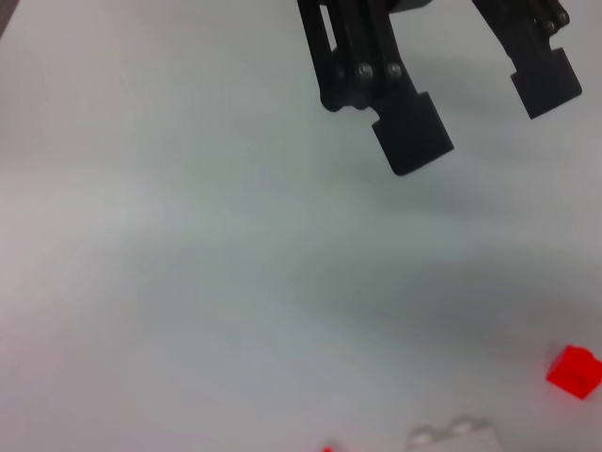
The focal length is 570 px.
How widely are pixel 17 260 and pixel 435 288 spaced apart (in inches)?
6.86

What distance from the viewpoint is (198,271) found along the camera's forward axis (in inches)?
9.45

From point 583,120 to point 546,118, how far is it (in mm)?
20

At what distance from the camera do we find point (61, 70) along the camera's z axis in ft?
1.032

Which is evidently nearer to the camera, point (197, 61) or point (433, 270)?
point (433, 270)

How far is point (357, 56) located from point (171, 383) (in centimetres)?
13.2

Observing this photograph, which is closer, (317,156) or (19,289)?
(19,289)

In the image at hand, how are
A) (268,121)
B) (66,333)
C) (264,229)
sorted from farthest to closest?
(268,121) → (264,229) → (66,333)

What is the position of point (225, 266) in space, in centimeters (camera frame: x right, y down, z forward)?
(-3.5, 1.6, 24.3)

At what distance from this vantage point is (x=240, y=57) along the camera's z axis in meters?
0.332

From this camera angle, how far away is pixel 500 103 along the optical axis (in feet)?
1.053

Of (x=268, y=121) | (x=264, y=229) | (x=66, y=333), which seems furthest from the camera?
(x=268, y=121)

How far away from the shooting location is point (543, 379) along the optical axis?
22.0cm

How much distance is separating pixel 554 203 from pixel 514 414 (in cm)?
11.2

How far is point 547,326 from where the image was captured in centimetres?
23.5

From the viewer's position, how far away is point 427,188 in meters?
0.278

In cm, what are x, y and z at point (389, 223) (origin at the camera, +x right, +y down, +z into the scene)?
(3.8, -0.3, 26.3)

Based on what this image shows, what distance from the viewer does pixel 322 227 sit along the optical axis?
10.18 inches

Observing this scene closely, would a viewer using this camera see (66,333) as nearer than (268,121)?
Yes

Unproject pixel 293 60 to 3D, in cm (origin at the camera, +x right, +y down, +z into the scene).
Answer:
(-0.7, -9.8, 33.3)

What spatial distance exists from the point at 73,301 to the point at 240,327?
6.7 cm

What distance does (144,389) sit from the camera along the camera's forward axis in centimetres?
20.8

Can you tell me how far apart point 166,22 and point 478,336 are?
0.258 m
